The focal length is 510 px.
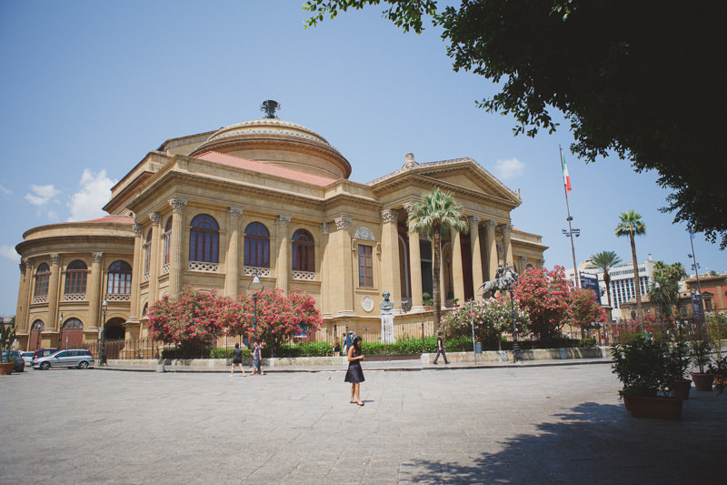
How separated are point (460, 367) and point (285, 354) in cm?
1092

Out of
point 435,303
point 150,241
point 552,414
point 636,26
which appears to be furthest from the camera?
point 150,241

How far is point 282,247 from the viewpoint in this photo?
36.7m

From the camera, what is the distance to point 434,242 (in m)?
30.7

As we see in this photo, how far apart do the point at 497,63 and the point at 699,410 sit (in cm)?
685

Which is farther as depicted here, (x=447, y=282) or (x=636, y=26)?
(x=447, y=282)

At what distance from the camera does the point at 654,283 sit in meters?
68.2

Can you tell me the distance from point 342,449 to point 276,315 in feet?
71.9

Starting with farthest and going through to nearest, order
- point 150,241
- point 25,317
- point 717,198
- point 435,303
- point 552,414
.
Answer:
point 25,317 > point 150,241 > point 435,303 > point 552,414 > point 717,198

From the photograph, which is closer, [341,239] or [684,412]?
[684,412]

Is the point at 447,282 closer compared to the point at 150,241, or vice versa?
the point at 150,241

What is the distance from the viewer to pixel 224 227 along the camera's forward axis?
34.5 metres

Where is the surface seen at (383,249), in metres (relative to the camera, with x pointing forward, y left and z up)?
(38.91, -1.49, -0.55)

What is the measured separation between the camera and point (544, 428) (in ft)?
24.6

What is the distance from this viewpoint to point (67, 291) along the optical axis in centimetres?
4309

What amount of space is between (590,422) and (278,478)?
518 cm

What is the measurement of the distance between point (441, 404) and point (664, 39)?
7.75 meters

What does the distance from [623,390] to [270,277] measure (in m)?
29.7

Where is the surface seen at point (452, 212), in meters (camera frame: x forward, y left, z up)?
(31.30, -5.44, 1.84)

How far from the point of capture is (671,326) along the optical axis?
3403cm

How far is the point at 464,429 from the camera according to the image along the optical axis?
7.50m

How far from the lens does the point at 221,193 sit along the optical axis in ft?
112

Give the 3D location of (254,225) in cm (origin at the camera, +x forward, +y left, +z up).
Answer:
(3634, 774, 123)
